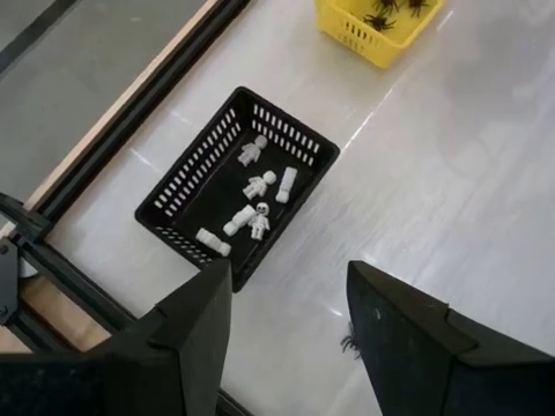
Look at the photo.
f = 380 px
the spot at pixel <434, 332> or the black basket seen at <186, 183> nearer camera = The spot at pixel <434, 332>
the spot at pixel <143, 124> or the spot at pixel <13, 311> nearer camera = The spot at pixel <13, 311>
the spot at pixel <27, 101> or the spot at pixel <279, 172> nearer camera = The spot at pixel <279, 172>
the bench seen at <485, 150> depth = 15.3 in
